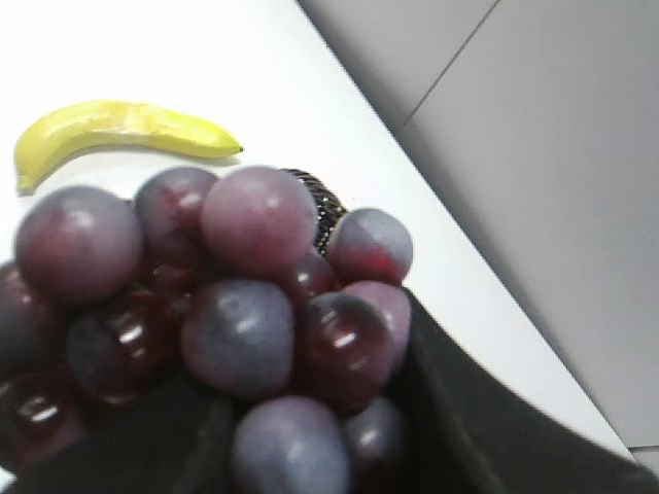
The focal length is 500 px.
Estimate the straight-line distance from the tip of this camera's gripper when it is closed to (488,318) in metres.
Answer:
0.39

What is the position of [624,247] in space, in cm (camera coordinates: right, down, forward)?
(27.0, 1.8, 46.9)

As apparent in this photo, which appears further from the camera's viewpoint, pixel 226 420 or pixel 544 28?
pixel 544 28

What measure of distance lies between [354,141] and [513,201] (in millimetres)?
180

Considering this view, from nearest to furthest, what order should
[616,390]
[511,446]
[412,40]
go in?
[511,446] < [616,390] < [412,40]

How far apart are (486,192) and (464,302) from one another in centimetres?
14.4

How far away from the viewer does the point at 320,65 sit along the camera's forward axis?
57.2 cm

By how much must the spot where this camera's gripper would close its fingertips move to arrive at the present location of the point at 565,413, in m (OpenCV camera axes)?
(0.208, 0.138, 0.330)

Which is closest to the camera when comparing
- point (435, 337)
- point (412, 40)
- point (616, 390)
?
point (435, 337)

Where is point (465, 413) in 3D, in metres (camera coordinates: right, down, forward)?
(0.019, 0.026, 0.072)

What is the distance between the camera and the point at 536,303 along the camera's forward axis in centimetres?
53.3

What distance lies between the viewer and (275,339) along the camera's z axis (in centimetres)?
8.0

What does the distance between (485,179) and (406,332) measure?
1.622ft

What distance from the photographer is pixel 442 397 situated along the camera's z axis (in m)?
0.08

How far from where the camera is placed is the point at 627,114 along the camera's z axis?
44.7 cm

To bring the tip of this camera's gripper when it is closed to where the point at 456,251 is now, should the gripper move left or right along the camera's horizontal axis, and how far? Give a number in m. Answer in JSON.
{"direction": "right", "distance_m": 0.125}

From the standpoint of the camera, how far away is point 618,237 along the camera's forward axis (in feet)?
1.55

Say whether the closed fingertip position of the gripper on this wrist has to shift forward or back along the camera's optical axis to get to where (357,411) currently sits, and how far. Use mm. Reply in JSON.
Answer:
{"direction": "back", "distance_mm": 35}

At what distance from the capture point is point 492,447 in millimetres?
63

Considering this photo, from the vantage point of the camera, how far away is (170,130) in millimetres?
425

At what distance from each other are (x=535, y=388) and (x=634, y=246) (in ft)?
0.52

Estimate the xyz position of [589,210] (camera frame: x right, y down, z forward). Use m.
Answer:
(0.247, -0.017, 0.487)

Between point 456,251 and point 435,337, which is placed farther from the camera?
point 456,251

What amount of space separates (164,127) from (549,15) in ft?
1.22

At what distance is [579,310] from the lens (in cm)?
50.3

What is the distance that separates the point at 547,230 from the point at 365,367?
486 mm

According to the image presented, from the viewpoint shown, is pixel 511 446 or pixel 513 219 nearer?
pixel 511 446
